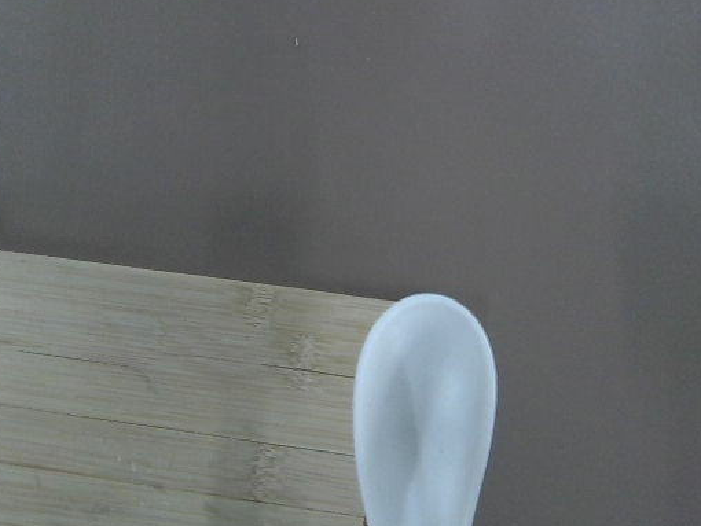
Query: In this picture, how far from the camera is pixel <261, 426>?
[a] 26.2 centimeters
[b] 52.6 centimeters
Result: a
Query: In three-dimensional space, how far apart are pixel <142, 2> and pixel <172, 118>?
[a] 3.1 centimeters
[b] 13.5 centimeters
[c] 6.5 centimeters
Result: c
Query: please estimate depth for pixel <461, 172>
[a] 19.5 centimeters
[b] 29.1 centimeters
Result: b
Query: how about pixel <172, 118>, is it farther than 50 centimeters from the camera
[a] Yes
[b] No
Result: b
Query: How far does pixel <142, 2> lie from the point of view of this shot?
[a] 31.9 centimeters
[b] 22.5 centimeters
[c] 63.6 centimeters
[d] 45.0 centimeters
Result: a
